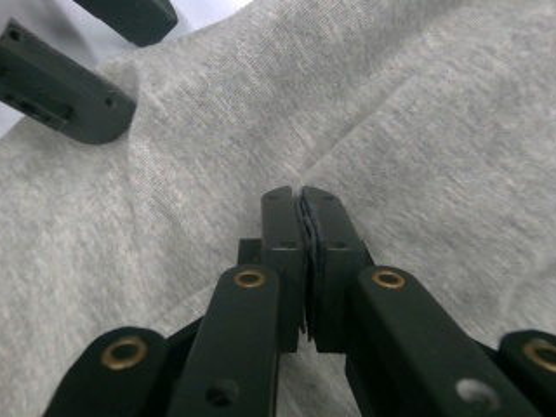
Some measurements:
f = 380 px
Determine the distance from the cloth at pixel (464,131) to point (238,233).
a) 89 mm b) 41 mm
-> a
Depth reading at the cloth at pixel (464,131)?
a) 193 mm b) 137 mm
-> b
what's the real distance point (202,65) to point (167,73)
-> 13 mm
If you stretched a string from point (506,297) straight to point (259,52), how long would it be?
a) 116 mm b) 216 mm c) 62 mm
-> a
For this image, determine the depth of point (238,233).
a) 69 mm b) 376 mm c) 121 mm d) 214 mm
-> c
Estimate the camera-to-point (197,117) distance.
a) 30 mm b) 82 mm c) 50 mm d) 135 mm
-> d
